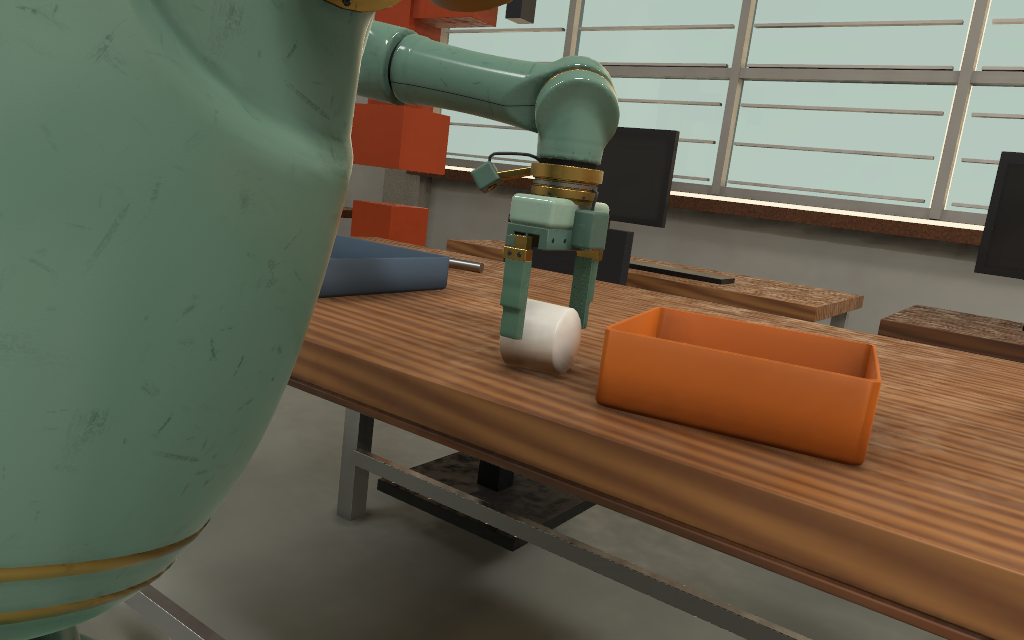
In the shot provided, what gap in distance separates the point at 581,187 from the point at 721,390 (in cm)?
22.7

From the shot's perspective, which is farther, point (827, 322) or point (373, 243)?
point (827, 322)

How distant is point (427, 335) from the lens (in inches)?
33.95

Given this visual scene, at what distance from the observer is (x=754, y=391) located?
0.599 meters

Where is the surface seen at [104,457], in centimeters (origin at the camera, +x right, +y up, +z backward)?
(-16.7, -5.6, -30.8)

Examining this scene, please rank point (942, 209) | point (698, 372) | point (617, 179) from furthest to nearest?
1. point (942, 209)
2. point (617, 179)
3. point (698, 372)

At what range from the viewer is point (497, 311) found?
108.3 cm

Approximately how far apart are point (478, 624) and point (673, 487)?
122.5 centimetres

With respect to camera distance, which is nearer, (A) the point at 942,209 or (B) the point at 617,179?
(B) the point at 617,179

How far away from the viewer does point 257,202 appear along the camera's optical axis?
0.311m

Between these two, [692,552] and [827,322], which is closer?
[692,552]

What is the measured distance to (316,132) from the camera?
34.3 centimetres

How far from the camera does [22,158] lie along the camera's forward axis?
0.818ft

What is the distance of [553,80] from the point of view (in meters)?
0.680

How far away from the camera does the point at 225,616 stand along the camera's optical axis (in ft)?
5.077

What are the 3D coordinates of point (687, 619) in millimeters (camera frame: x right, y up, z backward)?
(410, -699, -1751)

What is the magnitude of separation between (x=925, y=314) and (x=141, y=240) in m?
2.208

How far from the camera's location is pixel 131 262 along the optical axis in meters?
0.281

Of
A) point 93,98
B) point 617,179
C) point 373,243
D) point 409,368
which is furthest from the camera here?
point 617,179

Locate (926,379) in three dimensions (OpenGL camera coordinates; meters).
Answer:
(0.536, -0.077, -0.970)

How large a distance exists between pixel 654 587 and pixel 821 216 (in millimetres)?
2902

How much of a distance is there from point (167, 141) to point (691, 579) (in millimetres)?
1916

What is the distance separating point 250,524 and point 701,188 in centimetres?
323.8
